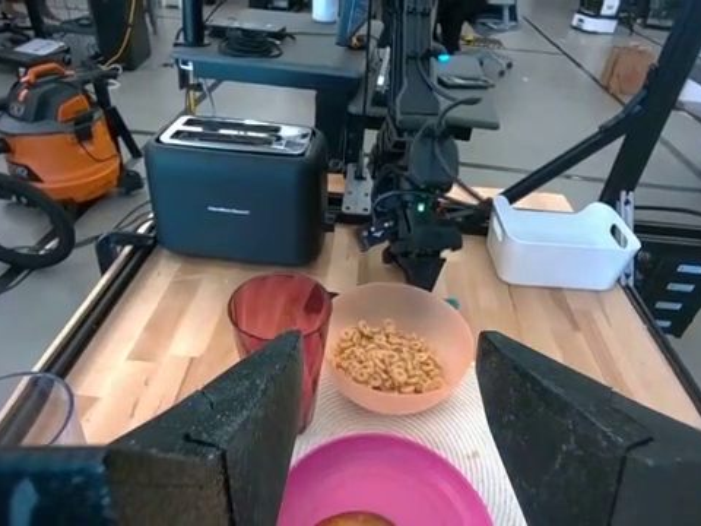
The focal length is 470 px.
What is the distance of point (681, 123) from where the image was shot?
12.378ft

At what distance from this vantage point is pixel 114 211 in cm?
230.7

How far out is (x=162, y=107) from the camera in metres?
3.390

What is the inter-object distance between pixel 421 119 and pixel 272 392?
0.564 m

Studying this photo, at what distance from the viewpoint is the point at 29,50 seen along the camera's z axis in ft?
12.246

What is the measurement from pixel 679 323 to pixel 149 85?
390.7 centimetres

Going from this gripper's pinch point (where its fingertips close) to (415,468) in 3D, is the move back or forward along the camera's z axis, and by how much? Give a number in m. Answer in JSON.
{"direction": "forward", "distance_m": 0.340}

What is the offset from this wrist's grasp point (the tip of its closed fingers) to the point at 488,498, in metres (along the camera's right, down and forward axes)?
(0.122, 0.205, 0.338)

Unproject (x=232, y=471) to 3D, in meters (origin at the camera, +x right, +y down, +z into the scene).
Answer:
(-0.015, 0.027, 0.061)

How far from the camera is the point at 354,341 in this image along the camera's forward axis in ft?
1.822

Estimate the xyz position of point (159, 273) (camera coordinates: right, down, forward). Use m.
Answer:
(-0.274, 0.016, 0.678)

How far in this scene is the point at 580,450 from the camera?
0.067 metres

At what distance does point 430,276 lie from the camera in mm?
629

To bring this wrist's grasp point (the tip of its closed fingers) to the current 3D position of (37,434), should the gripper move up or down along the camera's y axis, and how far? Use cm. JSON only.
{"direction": "down", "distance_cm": 10.4}

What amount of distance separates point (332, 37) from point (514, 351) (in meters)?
1.365

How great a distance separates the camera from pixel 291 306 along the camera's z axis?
450 millimetres

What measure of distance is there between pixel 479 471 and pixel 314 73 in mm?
896

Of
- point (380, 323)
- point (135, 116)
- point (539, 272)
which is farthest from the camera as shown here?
point (135, 116)

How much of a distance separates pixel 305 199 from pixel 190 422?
581 mm

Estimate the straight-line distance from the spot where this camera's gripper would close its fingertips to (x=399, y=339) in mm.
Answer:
466

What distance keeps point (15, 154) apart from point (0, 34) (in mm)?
3001

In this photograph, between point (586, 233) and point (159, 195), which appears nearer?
point (159, 195)

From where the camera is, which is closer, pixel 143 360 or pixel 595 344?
pixel 143 360

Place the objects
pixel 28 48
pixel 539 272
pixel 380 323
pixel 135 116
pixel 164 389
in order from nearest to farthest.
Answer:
pixel 164 389, pixel 380 323, pixel 539 272, pixel 135 116, pixel 28 48

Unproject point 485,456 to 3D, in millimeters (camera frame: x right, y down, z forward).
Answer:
(139, 199, 483)

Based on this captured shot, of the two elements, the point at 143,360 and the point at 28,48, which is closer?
the point at 143,360

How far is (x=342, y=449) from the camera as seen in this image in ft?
1.489
